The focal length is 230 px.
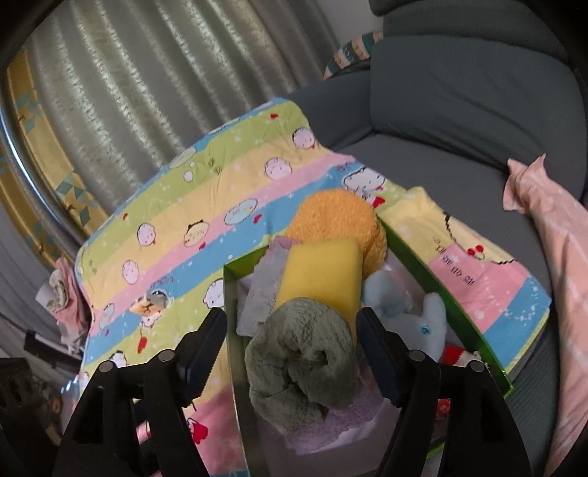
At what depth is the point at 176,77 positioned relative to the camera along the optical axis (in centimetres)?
70.5

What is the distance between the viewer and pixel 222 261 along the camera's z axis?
44.9 centimetres

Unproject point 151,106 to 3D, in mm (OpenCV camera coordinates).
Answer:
(-642, -659, 725)

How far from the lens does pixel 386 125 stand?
0.579m

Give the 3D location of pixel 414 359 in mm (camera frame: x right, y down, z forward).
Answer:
(45, 40, 68)

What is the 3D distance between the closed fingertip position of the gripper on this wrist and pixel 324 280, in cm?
4.6

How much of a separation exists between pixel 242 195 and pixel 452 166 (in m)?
0.557

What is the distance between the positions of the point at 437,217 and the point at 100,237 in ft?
3.092

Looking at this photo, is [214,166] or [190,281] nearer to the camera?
[190,281]

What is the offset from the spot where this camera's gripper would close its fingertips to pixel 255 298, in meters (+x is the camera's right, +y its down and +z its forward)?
(-0.038, 0.011, 0.092)

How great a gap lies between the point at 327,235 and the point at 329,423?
19.1cm

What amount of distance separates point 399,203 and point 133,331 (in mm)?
631

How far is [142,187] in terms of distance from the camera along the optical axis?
0.655 metres

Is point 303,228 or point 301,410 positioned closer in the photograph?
point 301,410

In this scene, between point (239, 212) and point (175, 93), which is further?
point (175, 93)

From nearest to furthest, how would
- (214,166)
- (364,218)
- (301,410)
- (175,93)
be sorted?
(301,410) → (364,218) → (214,166) → (175,93)

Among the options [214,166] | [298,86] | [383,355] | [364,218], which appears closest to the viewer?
[383,355]

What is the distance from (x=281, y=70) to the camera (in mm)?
888

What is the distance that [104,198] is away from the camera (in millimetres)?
808

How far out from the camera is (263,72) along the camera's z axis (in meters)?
0.869

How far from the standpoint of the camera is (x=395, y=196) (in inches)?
14.89

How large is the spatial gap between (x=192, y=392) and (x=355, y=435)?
0.573 ft

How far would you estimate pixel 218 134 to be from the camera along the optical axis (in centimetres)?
61.0

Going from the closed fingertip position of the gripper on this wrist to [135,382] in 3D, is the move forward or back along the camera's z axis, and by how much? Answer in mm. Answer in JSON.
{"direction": "back", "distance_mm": 71}

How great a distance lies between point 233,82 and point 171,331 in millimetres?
1055

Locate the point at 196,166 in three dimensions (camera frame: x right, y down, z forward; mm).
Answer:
(-287, -253, 604)

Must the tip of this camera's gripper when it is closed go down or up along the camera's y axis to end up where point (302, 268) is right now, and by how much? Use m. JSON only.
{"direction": "up", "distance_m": 0.023}
